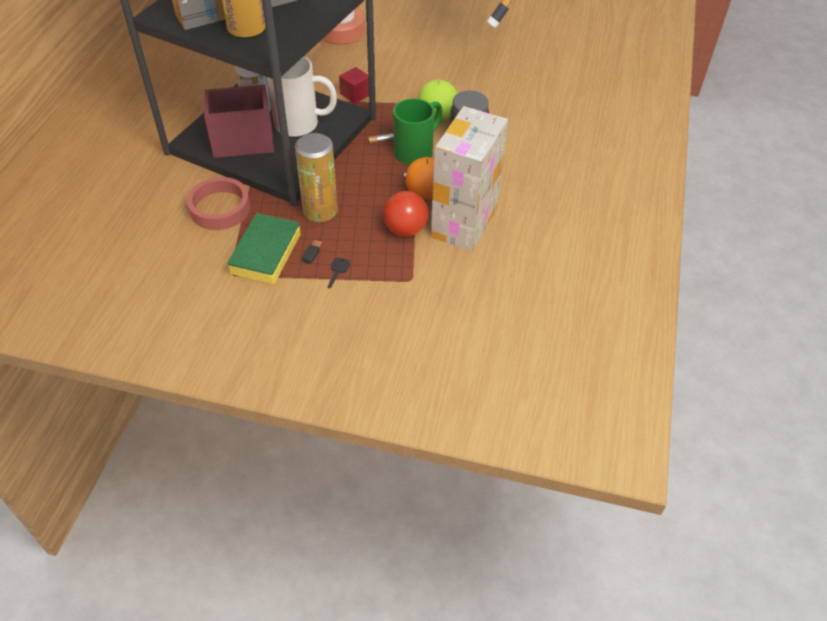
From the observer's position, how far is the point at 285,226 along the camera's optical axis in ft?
3.930

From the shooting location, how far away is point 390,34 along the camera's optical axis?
5.143ft

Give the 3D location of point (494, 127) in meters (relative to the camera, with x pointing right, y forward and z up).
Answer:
(0.112, 1.116, 0.252)

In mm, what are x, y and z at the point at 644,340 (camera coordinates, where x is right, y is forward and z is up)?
(315, 1108, -41)

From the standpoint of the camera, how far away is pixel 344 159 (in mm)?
1333

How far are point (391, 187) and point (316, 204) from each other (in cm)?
14.4

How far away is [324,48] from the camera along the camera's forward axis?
153.3cm

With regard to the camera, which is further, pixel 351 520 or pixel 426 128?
pixel 351 520

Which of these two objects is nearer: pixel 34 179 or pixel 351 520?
pixel 34 179

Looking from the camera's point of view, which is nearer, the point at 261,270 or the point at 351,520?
the point at 261,270

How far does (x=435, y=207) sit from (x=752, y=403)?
1.180 metres

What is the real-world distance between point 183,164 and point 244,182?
116 mm

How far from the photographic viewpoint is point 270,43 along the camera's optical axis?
103.9 cm

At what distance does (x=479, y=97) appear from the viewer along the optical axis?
1289mm

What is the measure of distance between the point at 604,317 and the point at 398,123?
0.442 metres

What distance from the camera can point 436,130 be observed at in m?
1.385

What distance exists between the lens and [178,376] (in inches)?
41.71
